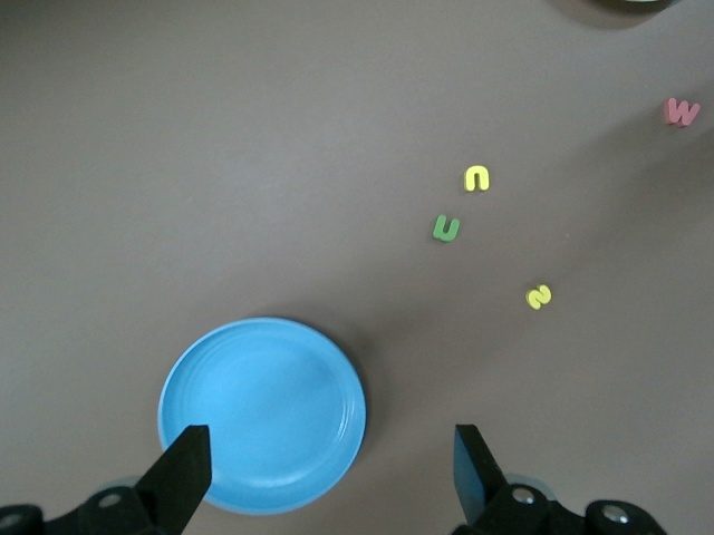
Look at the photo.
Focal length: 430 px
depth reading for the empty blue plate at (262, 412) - 43.9 centimeters
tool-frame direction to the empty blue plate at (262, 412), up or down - down
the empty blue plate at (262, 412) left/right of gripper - left
